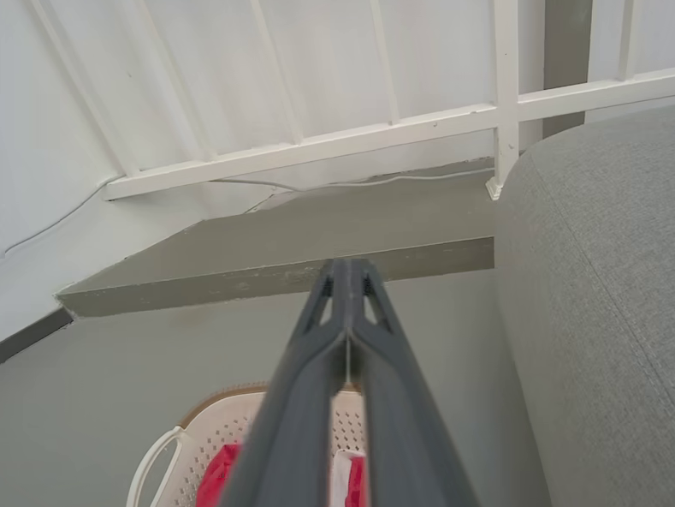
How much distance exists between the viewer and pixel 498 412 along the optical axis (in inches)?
22.14

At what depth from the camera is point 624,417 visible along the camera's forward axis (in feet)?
0.791

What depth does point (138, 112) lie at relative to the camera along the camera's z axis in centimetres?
92.0

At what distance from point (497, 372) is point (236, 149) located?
0.827 metres

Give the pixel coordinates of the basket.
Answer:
(172, 479)

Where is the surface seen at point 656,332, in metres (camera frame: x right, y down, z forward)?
(0.189, 0.047, 0.247)

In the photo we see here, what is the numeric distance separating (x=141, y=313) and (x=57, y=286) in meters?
0.210

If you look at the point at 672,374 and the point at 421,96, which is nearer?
the point at 672,374

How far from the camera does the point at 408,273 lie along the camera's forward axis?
0.817 meters

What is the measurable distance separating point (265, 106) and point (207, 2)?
260 mm

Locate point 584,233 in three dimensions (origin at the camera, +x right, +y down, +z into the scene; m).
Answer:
(0.199, -0.016, 0.335)

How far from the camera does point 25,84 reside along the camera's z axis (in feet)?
2.547

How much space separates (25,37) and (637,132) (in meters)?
0.991

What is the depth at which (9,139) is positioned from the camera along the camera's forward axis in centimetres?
79.2

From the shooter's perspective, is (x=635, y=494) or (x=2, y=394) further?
(x=2, y=394)

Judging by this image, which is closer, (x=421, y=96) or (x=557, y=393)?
(x=557, y=393)

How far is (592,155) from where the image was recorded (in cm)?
39.5

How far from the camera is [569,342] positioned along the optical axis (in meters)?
0.308
